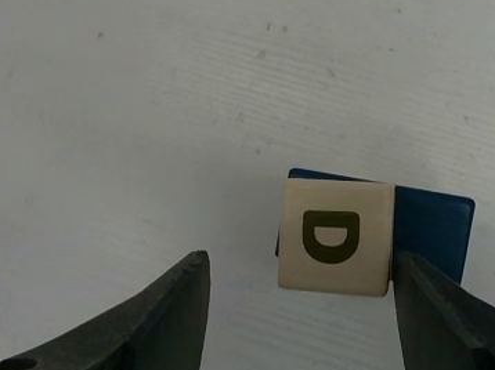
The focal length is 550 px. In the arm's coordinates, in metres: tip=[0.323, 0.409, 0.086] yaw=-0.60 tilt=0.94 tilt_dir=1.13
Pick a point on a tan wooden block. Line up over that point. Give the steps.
Tan wooden block: at (336, 228)
Going straight down, the gripper lands at: (304, 254)
Gap right in the image ≈ 0.011 m
Gap up in the image ≈ 0.007 m
Image right, in the arm's axes = (cos(yaw), sin(yaw)) = (cos(-0.60), sin(-0.60)) = (0.825, -0.565)
Image up, in the arm's axes = (-sin(yaw), cos(yaw)) = (0.565, 0.825)
Move = gap right × image right + gap up × image up = 0.011 × (0.825, -0.565) + 0.007 × (0.565, 0.825) = (0.013, 0.000) m
New position = tip + move = (0.323, 0.409) + (0.013, 0.000) = (0.336, 0.409) m
Distance to move = √(0.013² + 0.000²) = 0.013 m
Already lined up (within 0.02 m)? 0.013 < 0.02, so yes
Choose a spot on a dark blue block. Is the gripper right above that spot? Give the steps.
Dark blue block: at (432, 221)
Going straight down, the gripper lands at: (304, 254)
Gap right in the image ≈ 0.035 m
Gap up in the image ≈ 0.009 m
Image right, in the arm's axes = (cos(yaw), sin(yaw)) = (cos(-0.60), sin(-0.60)) = (0.825, -0.565)
Image up, in the arm's axes = (-sin(yaw), cos(yaw)) = (0.565, 0.825)
Move = gap right × image right + gap up × image up = 0.035 × (0.825, -0.565) + 0.009 × (0.565, 0.825) = (0.034, -0.012) m
New position = tip + move = (0.323, 0.409) + (0.034, -0.012) = (0.357, 0.397) m
Distance to move = √(0.034² + (-0.012)²) = 0.036 m
Lined up (within 0.02 m)? 0.036 ≥ 0.02, so no
